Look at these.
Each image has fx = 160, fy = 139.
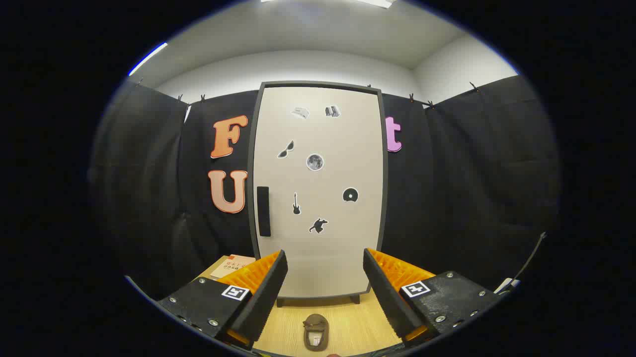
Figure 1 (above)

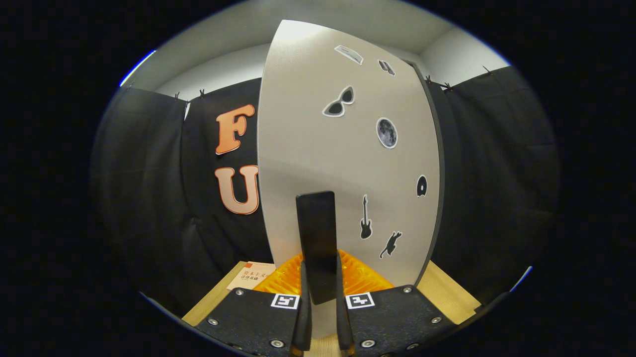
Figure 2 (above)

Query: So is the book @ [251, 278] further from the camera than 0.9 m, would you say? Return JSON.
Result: {"answer": false}
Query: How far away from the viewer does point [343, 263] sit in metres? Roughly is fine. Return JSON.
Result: {"answer_m": 0.13}
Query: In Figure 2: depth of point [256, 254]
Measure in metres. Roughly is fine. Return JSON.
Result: {"answer_m": 0.82}
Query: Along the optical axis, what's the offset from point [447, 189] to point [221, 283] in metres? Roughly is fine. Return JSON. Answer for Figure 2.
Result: {"answer_m": -0.23}
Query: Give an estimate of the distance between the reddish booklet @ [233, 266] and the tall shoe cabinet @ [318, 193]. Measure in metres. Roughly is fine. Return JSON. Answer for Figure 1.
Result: {"answer_m": 0.60}
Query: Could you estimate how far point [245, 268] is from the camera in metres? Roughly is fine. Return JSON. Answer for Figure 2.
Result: {"answer_m": 0.57}
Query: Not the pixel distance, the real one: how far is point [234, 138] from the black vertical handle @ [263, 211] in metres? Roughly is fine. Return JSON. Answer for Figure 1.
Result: {"answer_m": 0.76}
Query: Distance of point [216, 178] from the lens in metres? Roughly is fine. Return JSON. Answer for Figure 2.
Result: {"answer_m": 0.78}
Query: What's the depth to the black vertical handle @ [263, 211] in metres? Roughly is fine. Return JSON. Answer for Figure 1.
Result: {"answer_m": 0.36}
